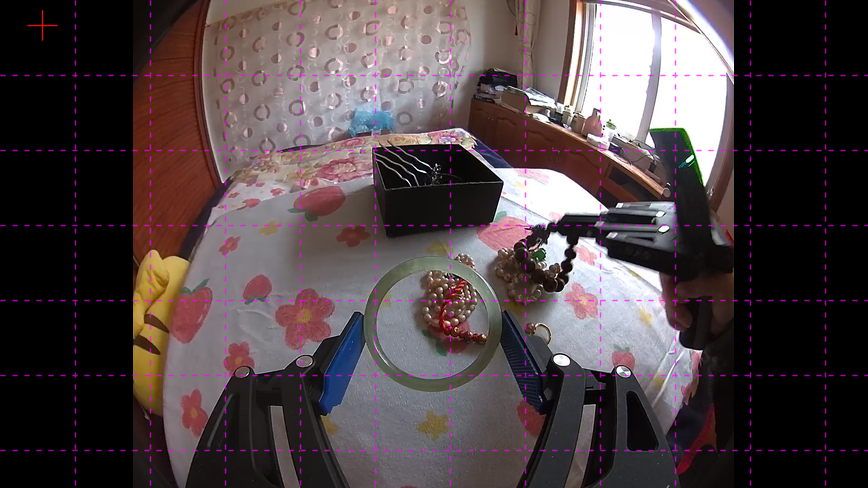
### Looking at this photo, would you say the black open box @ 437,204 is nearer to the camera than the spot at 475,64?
Yep.

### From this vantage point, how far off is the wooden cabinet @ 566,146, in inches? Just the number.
48.4

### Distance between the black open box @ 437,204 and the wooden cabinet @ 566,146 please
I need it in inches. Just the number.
56.8

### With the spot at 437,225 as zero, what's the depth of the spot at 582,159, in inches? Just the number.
35.0

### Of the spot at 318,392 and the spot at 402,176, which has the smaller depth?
spot at 318,392

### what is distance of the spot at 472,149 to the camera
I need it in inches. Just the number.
50.5

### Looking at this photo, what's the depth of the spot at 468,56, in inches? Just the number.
64.6

